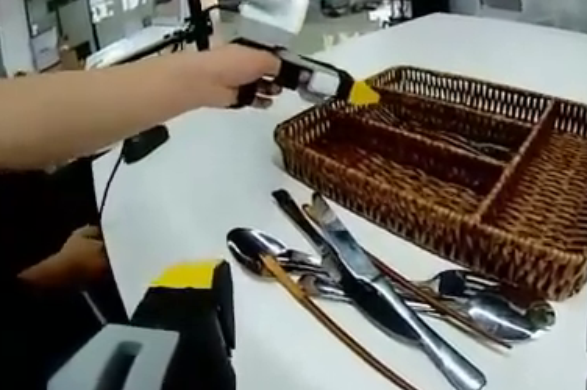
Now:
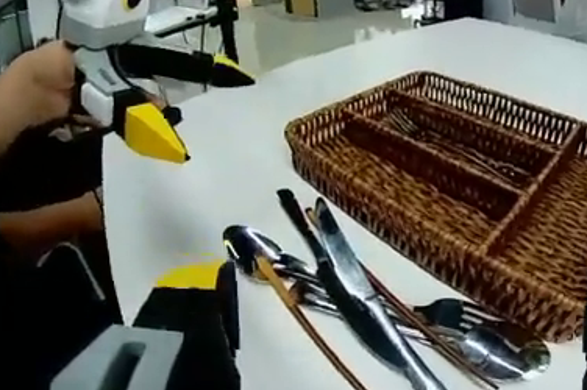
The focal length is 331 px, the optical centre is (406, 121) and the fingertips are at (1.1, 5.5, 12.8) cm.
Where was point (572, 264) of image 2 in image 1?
[561, 227]
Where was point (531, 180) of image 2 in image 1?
[513, 154]
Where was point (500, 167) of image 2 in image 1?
[482, 148]
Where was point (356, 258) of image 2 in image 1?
[358, 244]
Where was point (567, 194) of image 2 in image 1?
[549, 165]
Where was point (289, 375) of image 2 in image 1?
[301, 368]
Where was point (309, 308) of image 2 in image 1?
[320, 298]
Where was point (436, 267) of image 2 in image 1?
[434, 243]
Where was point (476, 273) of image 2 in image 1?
[473, 243]
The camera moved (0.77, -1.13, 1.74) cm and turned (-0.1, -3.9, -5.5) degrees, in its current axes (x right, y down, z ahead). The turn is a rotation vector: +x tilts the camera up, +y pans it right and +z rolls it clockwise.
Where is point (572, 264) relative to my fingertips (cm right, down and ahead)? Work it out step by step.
In image 1: (561, 227)
Lens distortion: too large to triangulate
Depth ~ 24.1 cm
Right of the camera ~ 14.4 cm
Down from the camera ~ 12.4 cm
Offset = (right, down, depth) - fingertips = (14.4, 12.4, 24.1) - (1.1, 5.5, 12.8) = (13.3, 6.9, 11.3) cm
If I closed now, would that point be between the fingertips? no
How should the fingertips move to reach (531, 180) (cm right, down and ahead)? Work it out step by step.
In image 1: (513, 154)
Lens distortion: too large to triangulate
Depth ~ 33.4 cm
Right of the camera ~ 13.5 cm
Down from the camera ~ 6.4 cm
Offset = (right, down, depth) - fingertips = (13.5, 6.4, 33.4) - (1.1, 5.5, 12.8) = (12.4, 0.9, 20.6) cm
If I closed now, would that point be between the fingertips? no
